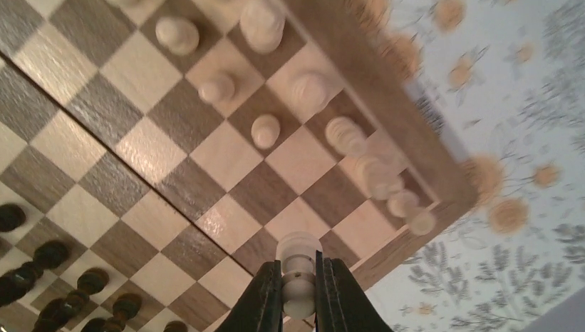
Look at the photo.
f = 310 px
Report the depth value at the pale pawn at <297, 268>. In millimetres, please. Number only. 91
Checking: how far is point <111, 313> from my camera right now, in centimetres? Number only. 20.2
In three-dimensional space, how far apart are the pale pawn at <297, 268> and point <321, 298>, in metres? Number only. 0.020
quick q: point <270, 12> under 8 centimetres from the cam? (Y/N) N.
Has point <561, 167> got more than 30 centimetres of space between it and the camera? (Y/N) N.
